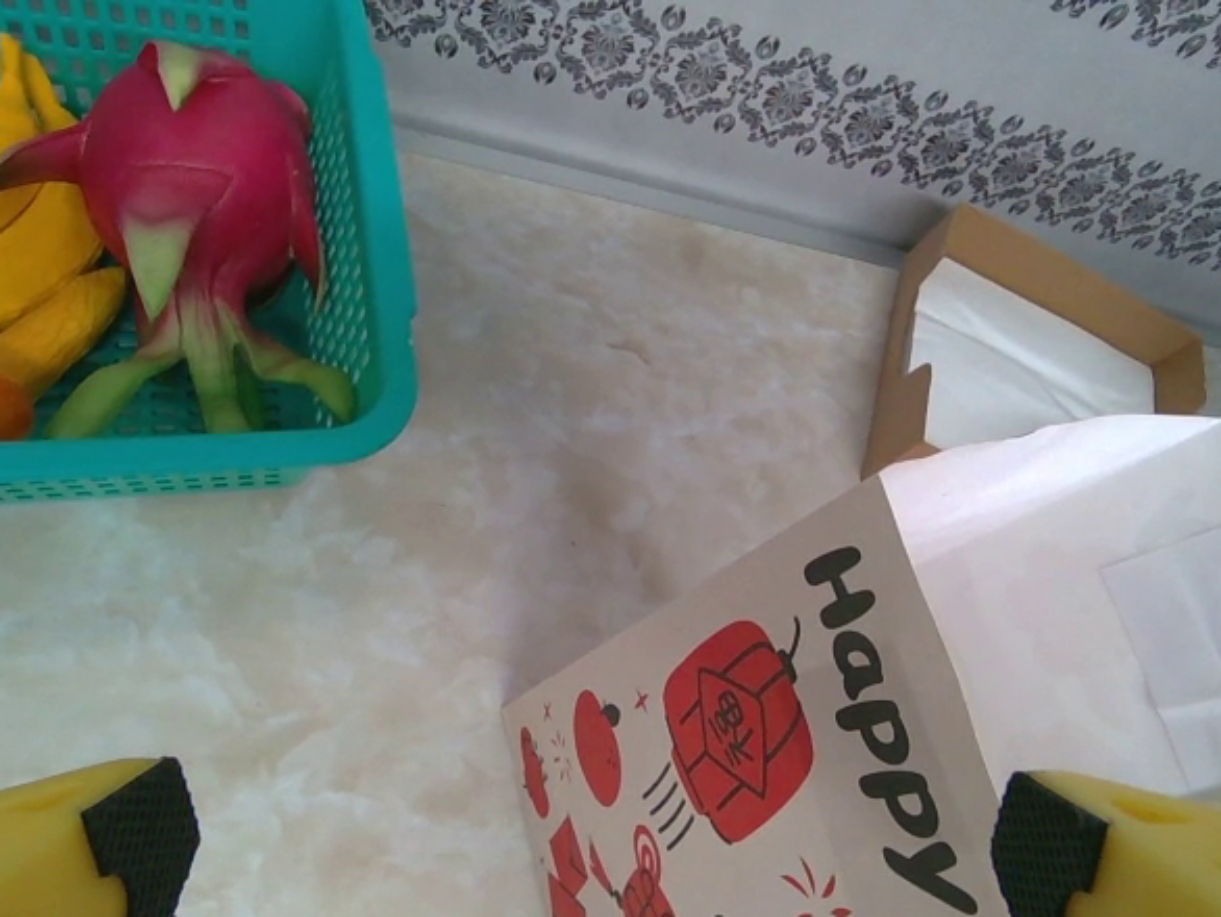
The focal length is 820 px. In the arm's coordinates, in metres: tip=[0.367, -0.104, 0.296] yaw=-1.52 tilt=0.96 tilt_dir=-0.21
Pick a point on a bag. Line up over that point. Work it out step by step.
Bag: at (915, 709)
Spot straight below the gripper: (358, 876)
Error right in the picture ≈ 0.070 m
Error up in the picture ≈ 0.020 m
Picture right, in the arm's axes = (cos(yaw), sin(yaw)) = (cos(-1.52), sin(-1.52)) = (0.051, -0.999)
Picture up, in the arm's axes = (-sin(yaw), cos(yaw)) = (0.999, 0.051)
Move = error right × picture right + error up × picture up = 0.070 × (0.051, -0.999) + 0.020 × (0.999, 0.051) = (0.024, -0.069) m
New position = tip + move = (0.367, -0.104) + (0.024, -0.069) = (0.391, -0.173) m
Length of the move = √(0.024² + (-0.069)²) = 0.073 m
Already lined up (within 0.02 m)? 0.073 ≥ 0.02, so no
